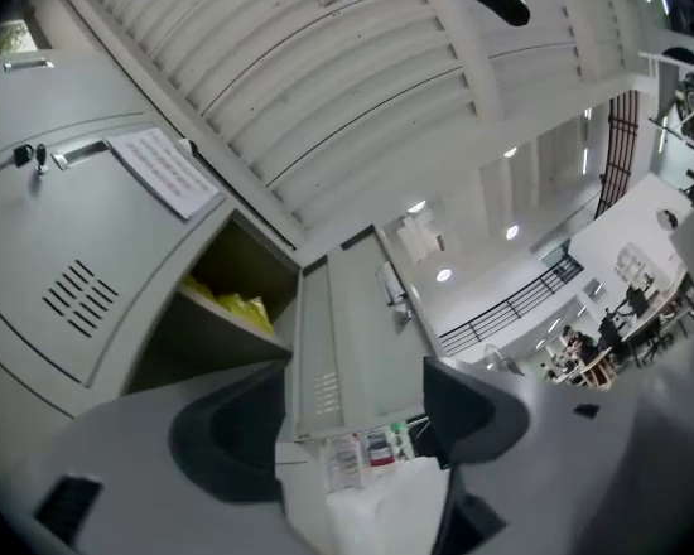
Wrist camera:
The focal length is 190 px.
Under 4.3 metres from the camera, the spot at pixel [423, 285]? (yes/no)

no

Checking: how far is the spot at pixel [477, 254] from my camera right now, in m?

5.025 metres

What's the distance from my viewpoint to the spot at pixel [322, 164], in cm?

129.1 centimetres

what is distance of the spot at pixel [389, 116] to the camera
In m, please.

1.087 metres

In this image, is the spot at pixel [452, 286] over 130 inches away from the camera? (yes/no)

yes

